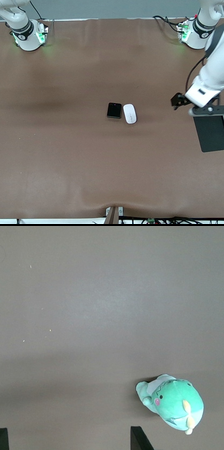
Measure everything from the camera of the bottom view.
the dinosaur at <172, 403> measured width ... 3.9 inches
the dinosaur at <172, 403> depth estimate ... 17.1 inches
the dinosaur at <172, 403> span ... 5.9 inches
